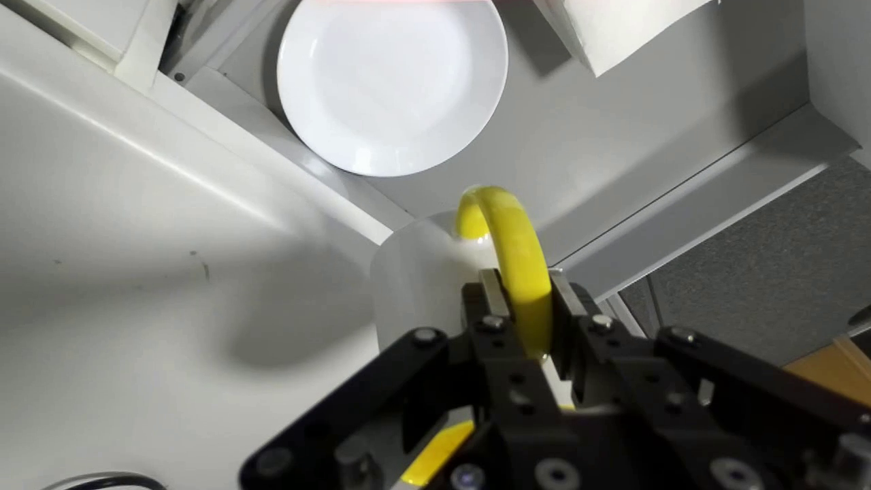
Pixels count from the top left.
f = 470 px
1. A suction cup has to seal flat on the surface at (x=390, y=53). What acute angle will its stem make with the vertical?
1 deg
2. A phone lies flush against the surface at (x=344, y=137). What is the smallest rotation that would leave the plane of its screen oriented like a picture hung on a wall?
66 deg
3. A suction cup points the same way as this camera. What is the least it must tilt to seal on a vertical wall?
41 deg
